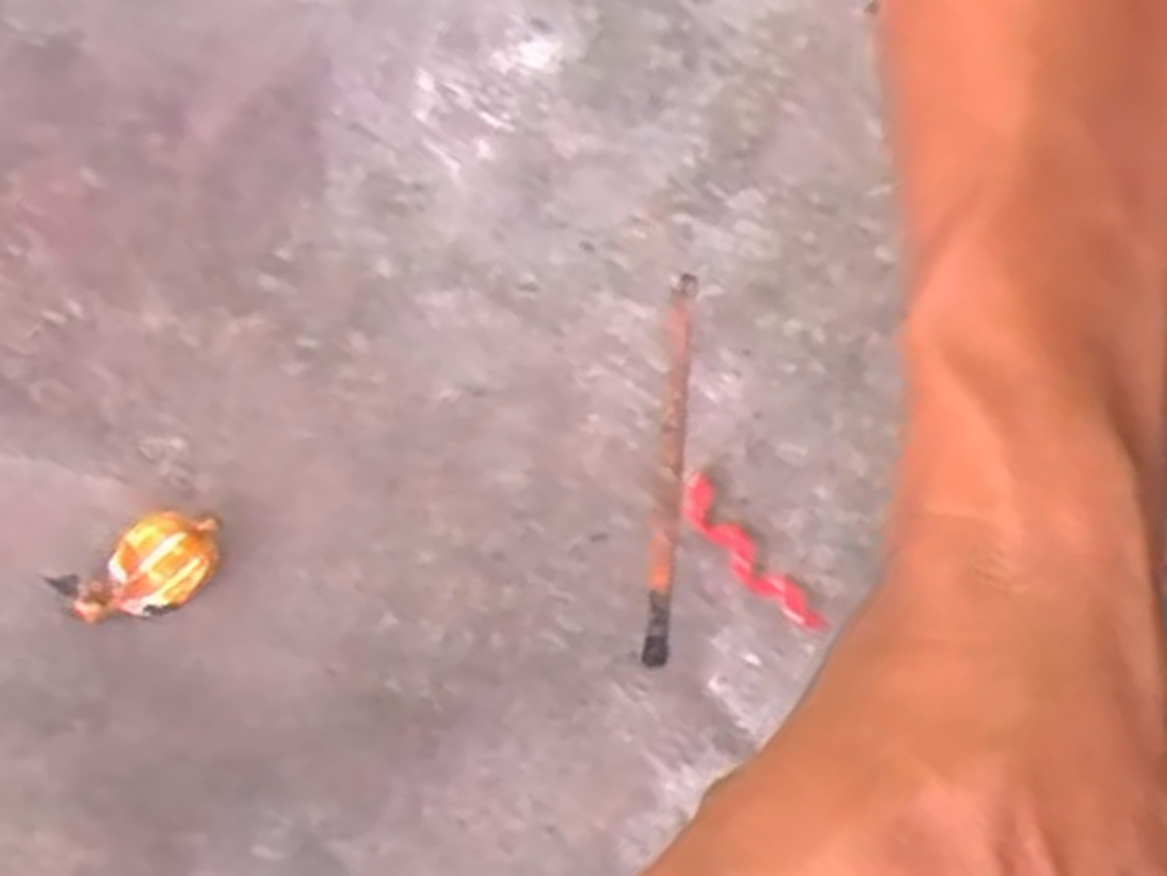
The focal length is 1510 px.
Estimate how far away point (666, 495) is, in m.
1.024
